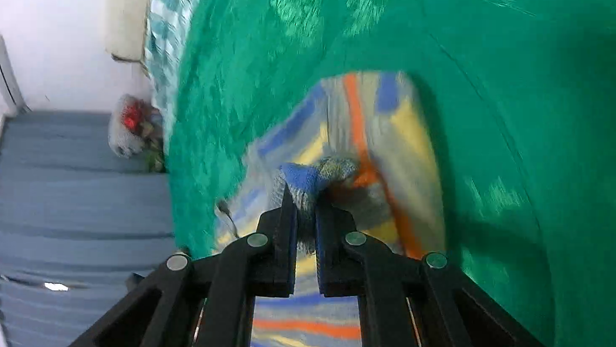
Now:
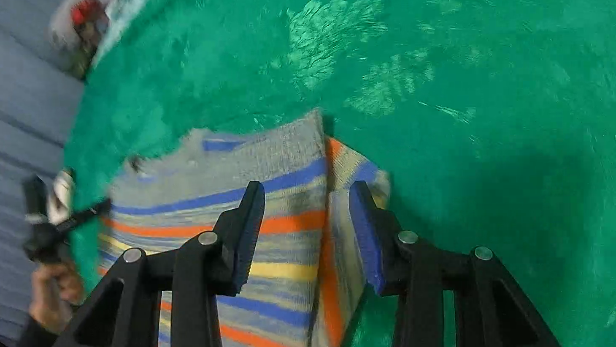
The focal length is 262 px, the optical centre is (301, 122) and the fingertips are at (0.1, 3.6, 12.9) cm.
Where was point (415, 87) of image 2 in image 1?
out of view
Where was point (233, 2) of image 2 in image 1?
[234, 26]
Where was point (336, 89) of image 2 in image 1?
[332, 31]
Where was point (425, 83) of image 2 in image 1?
out of view
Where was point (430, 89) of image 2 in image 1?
out of view
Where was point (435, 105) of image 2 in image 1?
out of view
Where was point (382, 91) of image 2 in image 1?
[367, 4]
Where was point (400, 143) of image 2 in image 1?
[406, 33]
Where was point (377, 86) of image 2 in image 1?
[361, 3]
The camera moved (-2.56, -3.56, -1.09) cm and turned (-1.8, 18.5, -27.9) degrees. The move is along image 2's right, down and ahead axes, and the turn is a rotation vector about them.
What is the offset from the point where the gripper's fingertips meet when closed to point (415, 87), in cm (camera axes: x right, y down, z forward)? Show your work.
Match in image 1: out of view, so can't triangulate
Estimated depth ≈ 13.3 cm
Right of the camera ≈ 6.2 cm
Down from the camera ≈ -1.9 cm
From the fingertips = (right, down, depth) − fingertips = (6.2, -1.9, 13.3) − (0.1, 3.6, 12.9) = (6.1, -5.5, 0.4) cm
Between the fingers? no
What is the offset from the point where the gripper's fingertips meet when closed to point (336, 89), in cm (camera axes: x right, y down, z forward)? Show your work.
Match in image 1: (332, 31)
Lens distortion: small
With the camera's turn undone = (332, 31) rotated by (1.8, -18.5, 27.9) degrees = (291, 28)
Shift in y = 28 − 89 = -61 px
Pixels from centre = 28 − 122 = -94 px
Depth = (focal length × move down − pixels from centre × move ahead) ÷ shift = (262 × (-3.56) − (-94) × (-1.09)) ÷ (-61) = (-932.72 − 102.46) ÷ (-61) = -1035.18 ÷ (-61) = 17.0 cm
Right of the camera = (x − centre x) × depth ÷ focal length = (336 − 301) × 17.0 ÷ 262 = 2.3 cm
Down from the camera = (y − centre y) × depth ÷ focal length = (89 − 122) × 17.0 ÷ 262 = -2.1 cm
From the fingertips = (right, down, depth) − fingertips = (2.3, -2.1, 17.0) − (0.1, 3.6, 12.9) = (2.2, -5.7, 4.1) cm
Between the fingers? no
